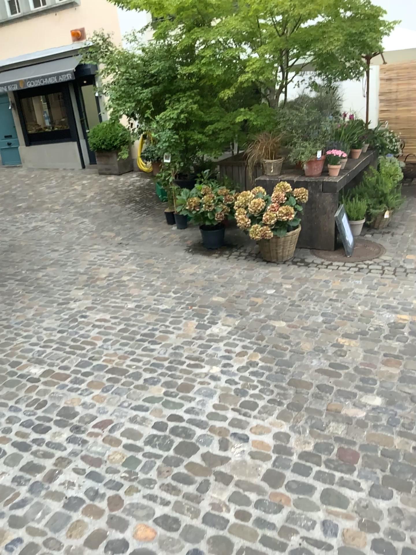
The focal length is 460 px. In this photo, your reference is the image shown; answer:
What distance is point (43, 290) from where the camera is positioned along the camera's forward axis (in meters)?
4.41

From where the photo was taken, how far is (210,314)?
3.62 m

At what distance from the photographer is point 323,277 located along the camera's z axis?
424 cm

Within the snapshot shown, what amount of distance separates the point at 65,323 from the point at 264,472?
2.18 metres

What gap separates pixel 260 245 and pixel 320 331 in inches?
68.2

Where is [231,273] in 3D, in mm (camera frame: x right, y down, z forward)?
(243, 17, 4527)

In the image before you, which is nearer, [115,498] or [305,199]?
[115,498]

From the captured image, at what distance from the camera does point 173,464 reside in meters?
2.12

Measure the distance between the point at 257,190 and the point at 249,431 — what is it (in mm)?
2938

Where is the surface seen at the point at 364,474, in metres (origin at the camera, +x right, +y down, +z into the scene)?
(0.67, 0.87, 1.99)

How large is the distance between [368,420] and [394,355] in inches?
27.1

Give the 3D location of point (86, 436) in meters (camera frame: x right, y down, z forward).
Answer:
(-0.61, 0.83, 2.35)

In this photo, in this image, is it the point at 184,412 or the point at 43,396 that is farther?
the point at 43,396

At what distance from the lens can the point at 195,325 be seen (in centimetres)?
344

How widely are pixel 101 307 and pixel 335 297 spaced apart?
1942 mm

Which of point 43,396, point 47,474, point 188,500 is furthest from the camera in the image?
point 43,396

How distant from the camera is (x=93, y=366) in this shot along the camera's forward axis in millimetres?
2977

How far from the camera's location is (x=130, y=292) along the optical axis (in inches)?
165

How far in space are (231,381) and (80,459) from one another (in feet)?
3.10

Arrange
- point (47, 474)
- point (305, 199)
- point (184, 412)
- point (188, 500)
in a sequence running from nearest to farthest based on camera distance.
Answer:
point (188, 500)
point (47, 474)
point (184, 412)
point (305, 199)

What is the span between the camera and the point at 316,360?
2879 mm

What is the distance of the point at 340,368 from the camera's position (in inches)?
109
